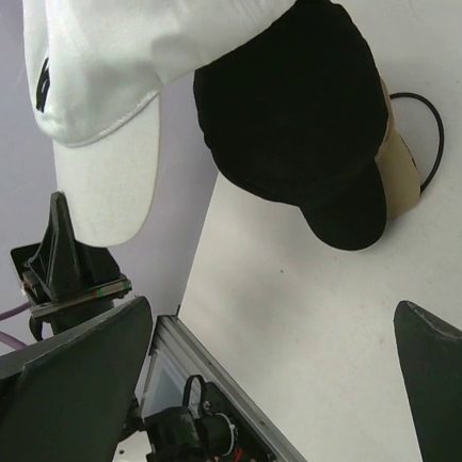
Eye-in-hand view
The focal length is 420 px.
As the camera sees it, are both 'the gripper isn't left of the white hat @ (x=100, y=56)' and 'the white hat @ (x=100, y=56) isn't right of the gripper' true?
yes
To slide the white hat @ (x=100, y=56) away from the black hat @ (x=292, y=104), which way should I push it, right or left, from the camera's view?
left
